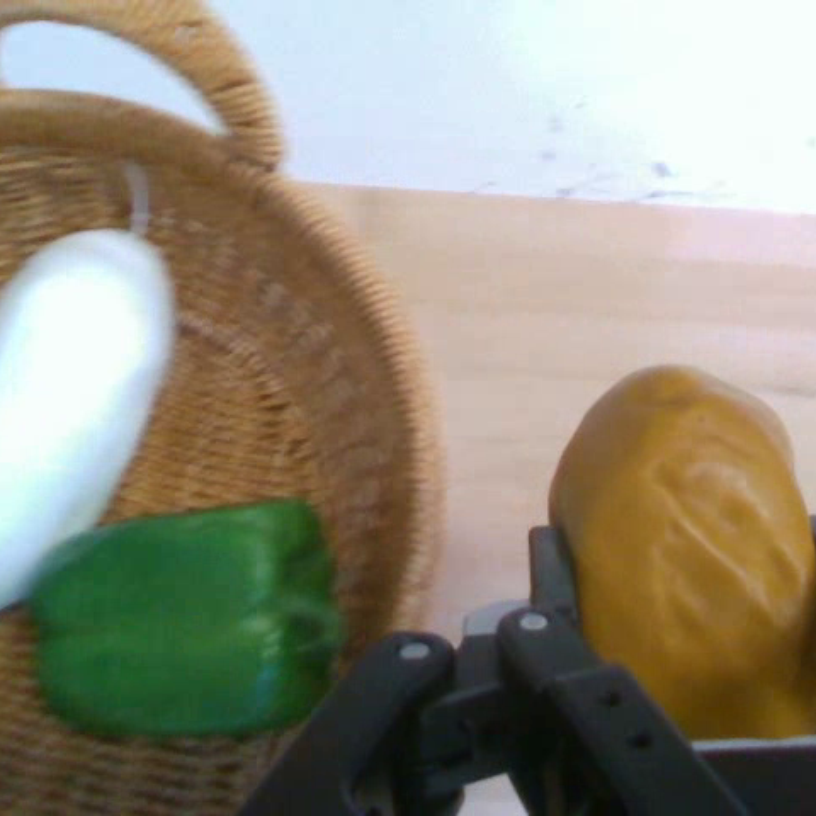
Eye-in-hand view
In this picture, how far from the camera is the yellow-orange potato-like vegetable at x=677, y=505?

Maybe 6.3 inches.

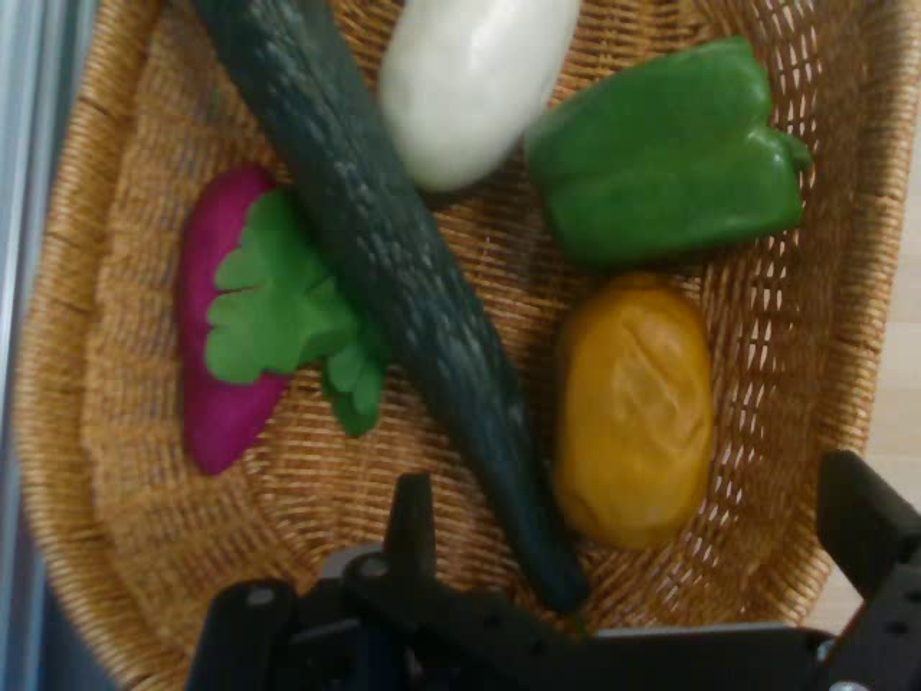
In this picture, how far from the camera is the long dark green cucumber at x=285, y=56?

Maybe 10.1 inches.

